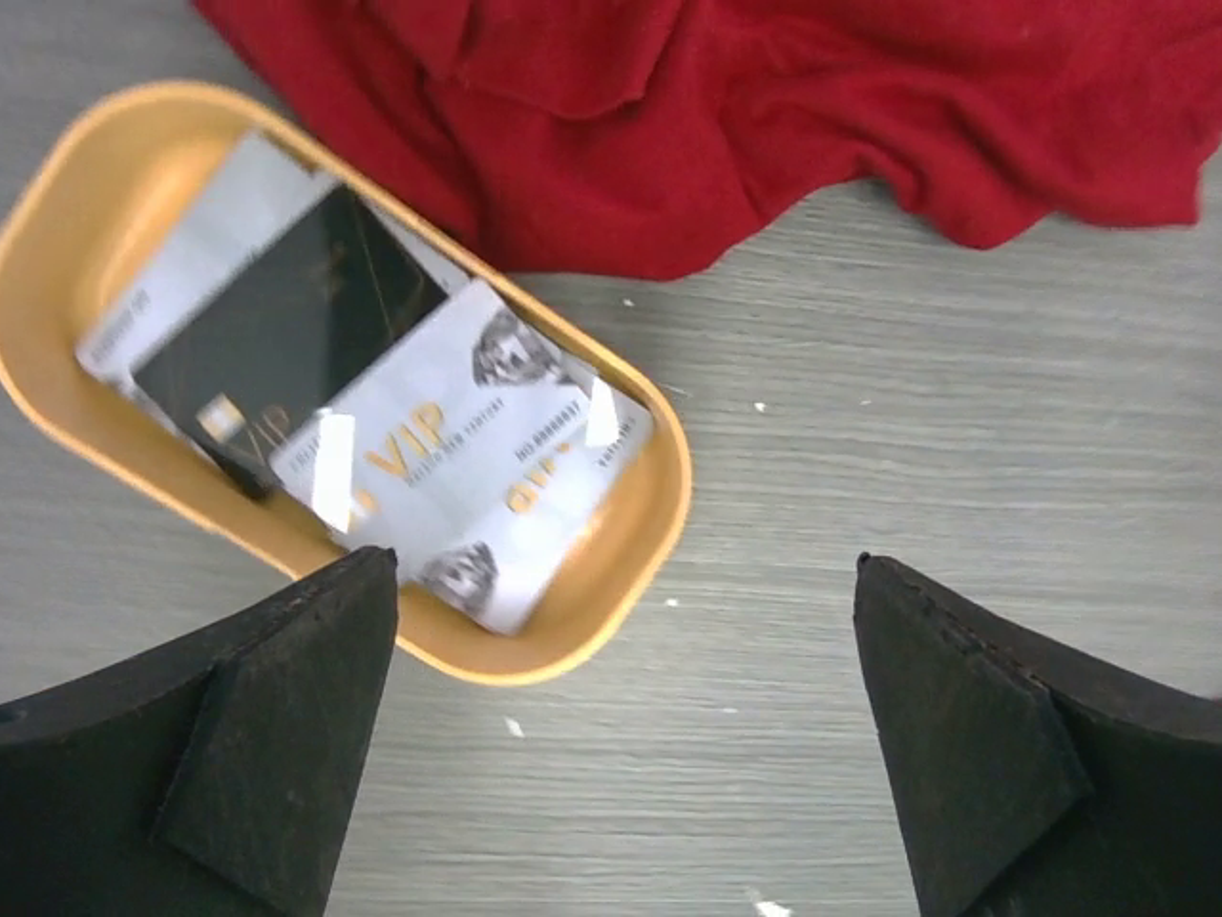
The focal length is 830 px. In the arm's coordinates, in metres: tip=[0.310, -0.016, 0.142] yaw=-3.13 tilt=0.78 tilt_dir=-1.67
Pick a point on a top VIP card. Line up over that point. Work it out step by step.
Top VIP card: at (457, 449)
Where the gripper would land: (588, 487)
Error right in the picture: about -0.040 m
Error up in the picture: about 0.012 m
Picture right, in the arm's axes = (cos(yaw), sin(yaw)) = (cos(-3.13), sin(-3.13)) = (-1.000, -0.012)
Picture up, in the arm's axes = (-sin(yaw), cos(yaw)) = (0.012, -1.000)
Move = error right * picture right + error up * picture up = -0.040 * (-1.000, -0.012) + 0.012 * (0.012, -1.000) = (0.040, -0.012) m
New position = tip + move = (0.310, -0.016) + (0.040, -0.012) = (0.350, -0.028) m
Length of the move = sqrt(0.040^2 + (-0.012)^2) = 0.042 m
Lined up before moving (within 0.02 m)? 0.042 >= 0.02, so no
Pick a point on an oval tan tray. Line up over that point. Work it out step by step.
Oval tan tray: at (29, 237)
Where the gripper would land: (588, 487)
Error right in the picture: about -0.146 m
Error up in the picture: about 0.070 m
Picture right, in the arm's axes = (cos(yaw), sin(yaw)) = (cos(-3.13), sin(-3.13)) = (-1.000, -0.012)
Picture up, in the arm's axes = (-sin(yaw), cos(yaw)) = (0.012, -1.000)
Move = error right * picture right + error up * picture up = -0.146 * (-1.000, -0.012) + 0.070 * (0.012, -1.000) = (0.147, -0.068) m
New position = tip + move = (0.310, -0.016) + (0.147, -0.068) = (0.457, -0.084) m
Length of the move = sqrt(0.147^2 + (-0.068)^2) = 0.162 m
Lined up before moving (within 0.02 m)? 0.162 >= 0.02, so no
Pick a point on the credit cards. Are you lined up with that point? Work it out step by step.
Credit cards: at (289, 325)
Where the gripper would land: (588, 487)
Error right in the picture: about -0.088 m
Error up in the picture: about 0.049 m
Picture right, in the arm's axes = (cos(yaw), sin(yaw)) = (cos(-3.13), sin(-3.13)) = (-1.000, -0.012)
Picture up, in the arm's axes = (-sin(yaw), cos(yaw)) = (0.012, -1.000)
Move = error right * picture right + error up * picture up = -0.088 * (-1.000, -0.012) + 0.049 * (0.012, -1.000) = (0.089, -0.048) m
New position = tip + move = (0.310, -0.016) + (0.089, -0.048) = (0.399, -0.064) m
Length of the move = sqrt(0.089^2 + (-0.048)^2) = 0.101 m
Lined up (within 0.02 m)? 0.101 >= 0.02, so no
